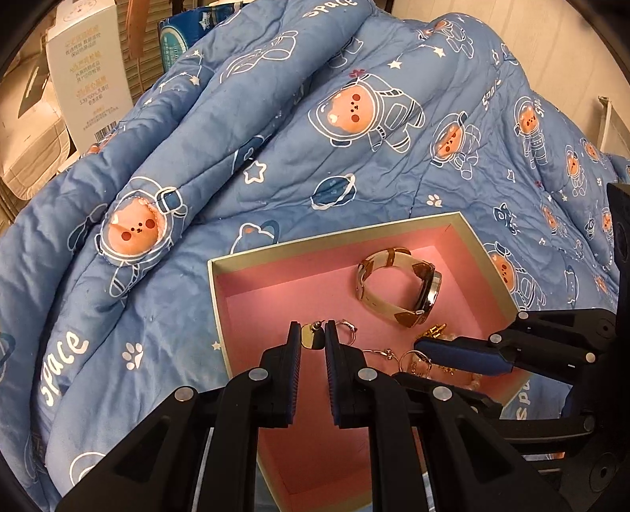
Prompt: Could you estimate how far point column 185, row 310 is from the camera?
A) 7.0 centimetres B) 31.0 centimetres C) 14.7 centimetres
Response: C)

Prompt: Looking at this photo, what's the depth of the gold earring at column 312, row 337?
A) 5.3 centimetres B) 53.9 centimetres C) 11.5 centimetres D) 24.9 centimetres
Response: C)

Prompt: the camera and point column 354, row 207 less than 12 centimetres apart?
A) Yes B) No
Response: B)

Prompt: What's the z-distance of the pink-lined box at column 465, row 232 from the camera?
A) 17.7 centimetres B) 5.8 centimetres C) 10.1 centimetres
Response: A)

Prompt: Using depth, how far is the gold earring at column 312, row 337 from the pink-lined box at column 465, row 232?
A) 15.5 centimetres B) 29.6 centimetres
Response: A)

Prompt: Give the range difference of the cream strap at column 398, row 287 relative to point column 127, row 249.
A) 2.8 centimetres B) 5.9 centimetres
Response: B)

